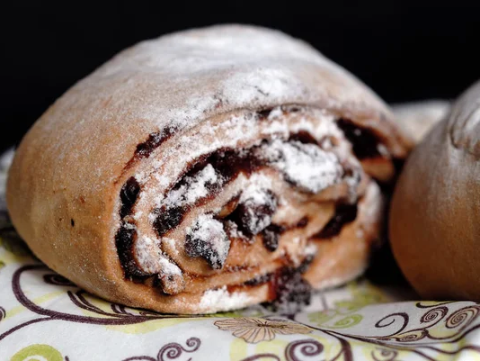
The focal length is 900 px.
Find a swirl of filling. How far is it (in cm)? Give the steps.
Location: (251, 201)
Edges: (116, 236), (394, 168)
Span in pixels = sqrt((394 - 116)^2 + (236 - 168)^2) = 286 px
True span ≈ 7.8 cm
Depth = focal length * true span / span in pixels = 900 * 7.8 / 286 = 24.5 cm
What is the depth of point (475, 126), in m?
0.248
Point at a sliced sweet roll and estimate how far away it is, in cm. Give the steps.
Location: (208, 173)
Edges: (7, 194), (406, 151)
Span in pixels = sqrt((406 - 7)^2 + (194 - 151)^2) = 401 px
True span ≈ 10.9 cm
Depth = focal length * true span / span in pixels = 900 * 10.9 / 401 = 24.5 cm
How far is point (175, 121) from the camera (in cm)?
23.1
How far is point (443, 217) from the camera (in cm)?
24.4
